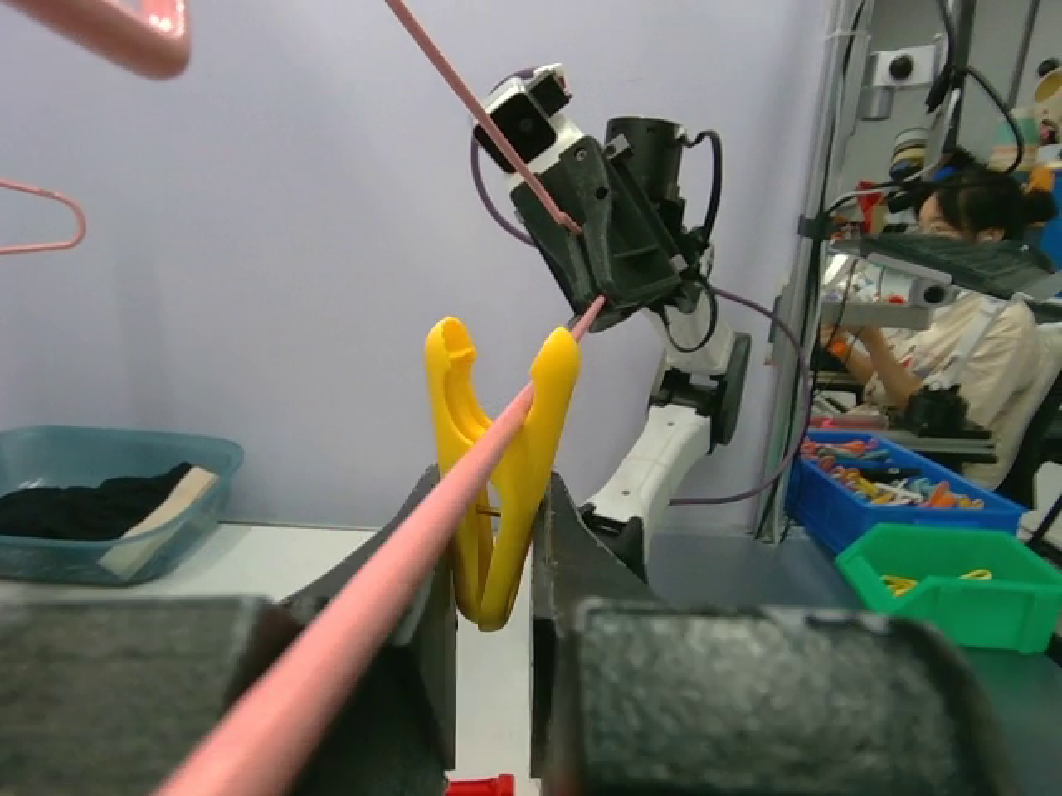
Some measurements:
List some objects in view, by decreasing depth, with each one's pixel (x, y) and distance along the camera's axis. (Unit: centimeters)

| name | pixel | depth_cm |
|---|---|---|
| red plastic object | [825, 422] | 135.8 |
| blue plastic bin | [34, 456] | 85.4 |
| blue plastic bin | [825, 508] | 82.2 |
| black cloth | [107, 511] | 71.6 |
| green plastic bin | [986, 589] | 62.3 |

